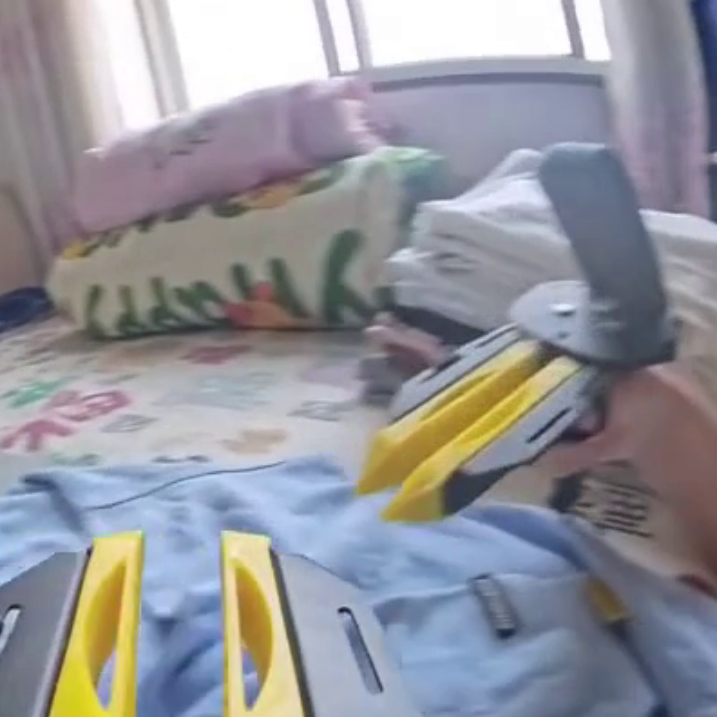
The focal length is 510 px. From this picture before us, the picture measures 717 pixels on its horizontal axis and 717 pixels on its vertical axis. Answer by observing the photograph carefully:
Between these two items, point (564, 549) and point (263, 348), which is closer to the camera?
point (564, 549)

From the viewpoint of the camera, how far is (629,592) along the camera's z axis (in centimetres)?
31.2

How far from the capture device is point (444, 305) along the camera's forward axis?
60.4 cm

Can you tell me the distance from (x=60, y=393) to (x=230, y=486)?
0.522 m

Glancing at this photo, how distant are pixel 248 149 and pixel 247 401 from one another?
61.7 centimetres

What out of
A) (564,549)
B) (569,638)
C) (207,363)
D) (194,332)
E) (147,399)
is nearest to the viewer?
(569,638)

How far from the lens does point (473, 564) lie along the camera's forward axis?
0.352m

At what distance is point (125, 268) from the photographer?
44.54 inches

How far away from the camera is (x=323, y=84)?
1.024 meters

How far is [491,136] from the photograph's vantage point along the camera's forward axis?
1282mm

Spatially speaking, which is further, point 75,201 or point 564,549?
point 75,201

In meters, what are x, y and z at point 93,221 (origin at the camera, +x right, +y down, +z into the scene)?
(-0.693, -0.422, 1.307)

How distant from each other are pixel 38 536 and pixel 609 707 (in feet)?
1.499

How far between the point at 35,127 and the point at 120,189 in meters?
0.892

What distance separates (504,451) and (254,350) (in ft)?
2.588

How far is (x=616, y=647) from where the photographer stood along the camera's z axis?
277 millimetres

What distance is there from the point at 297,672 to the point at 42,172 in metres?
2.214

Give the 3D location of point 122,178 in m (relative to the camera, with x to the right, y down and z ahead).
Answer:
(-0.559, -0.498, 1.224)

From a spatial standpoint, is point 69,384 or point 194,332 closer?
point 69,384

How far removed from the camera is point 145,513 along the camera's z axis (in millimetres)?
407

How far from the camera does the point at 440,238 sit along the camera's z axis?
1.948 ft

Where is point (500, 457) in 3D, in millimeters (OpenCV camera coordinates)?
(53, 33, 189)

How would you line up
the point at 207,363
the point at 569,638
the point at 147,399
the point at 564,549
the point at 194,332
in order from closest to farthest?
the point at 569,638
the point at 564,549
the point at 147,399
the point at 207,363
the point at 194,332
